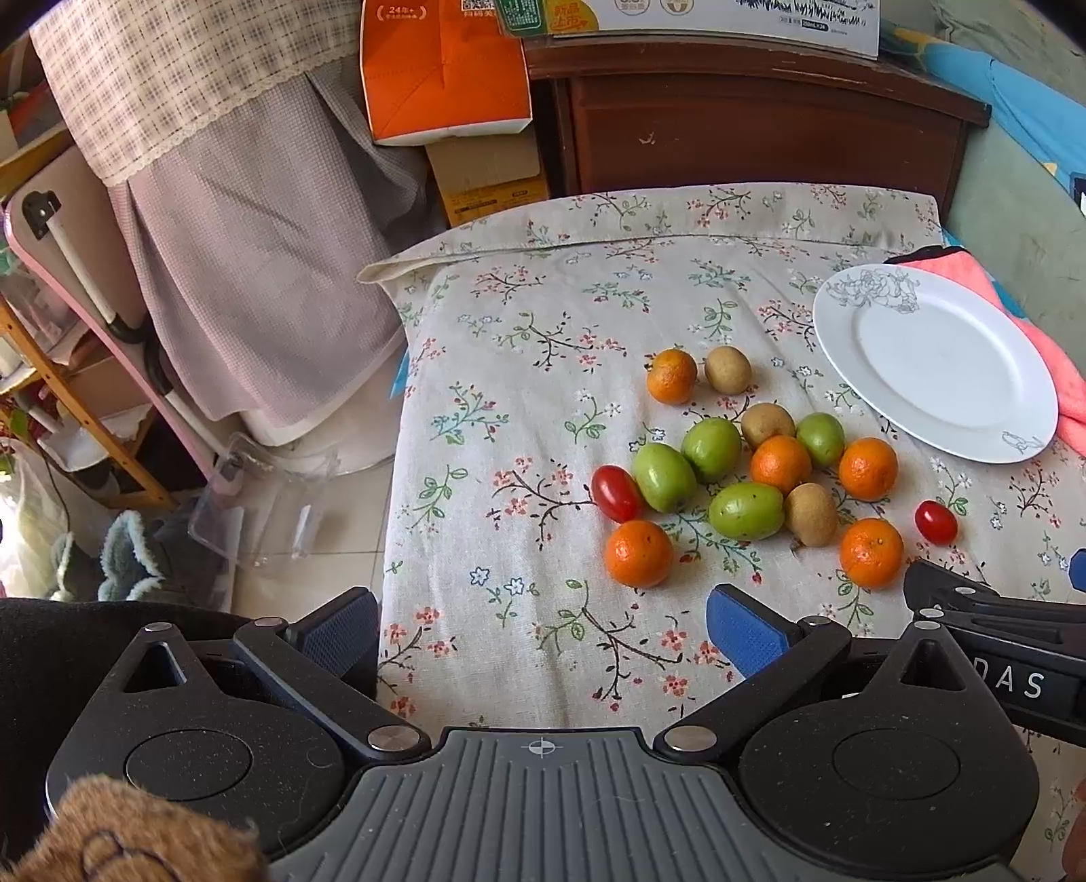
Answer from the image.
How wide do my fingers need to spread to hold the green plum located at x=665, y=479?
Answer: Approx. 26 mm.
In this image, which is closer: the green plum located at x=665, y=479 or the floral cloth located at x=537, y=313?
Answer: The green plum.
The orange located at x=873, y=549 is how far from the camera?
Answer: Approx. 187 mm.
